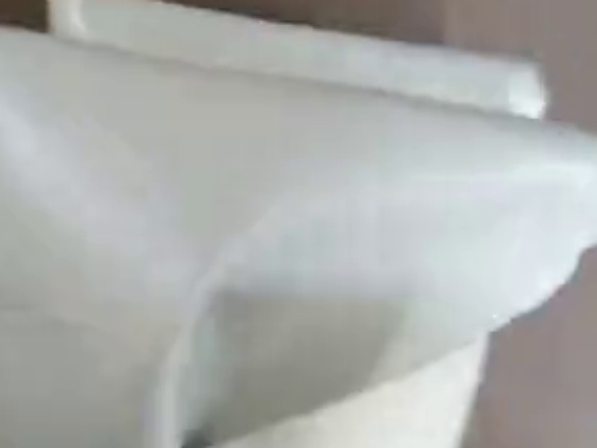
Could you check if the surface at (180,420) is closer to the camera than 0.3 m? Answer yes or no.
Yes.
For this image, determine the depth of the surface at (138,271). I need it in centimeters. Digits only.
13.6
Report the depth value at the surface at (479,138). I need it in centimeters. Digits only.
19.2
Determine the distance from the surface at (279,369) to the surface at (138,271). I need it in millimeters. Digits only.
60
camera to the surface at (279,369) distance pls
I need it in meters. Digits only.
0.185
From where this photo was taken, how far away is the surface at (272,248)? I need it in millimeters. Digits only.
160
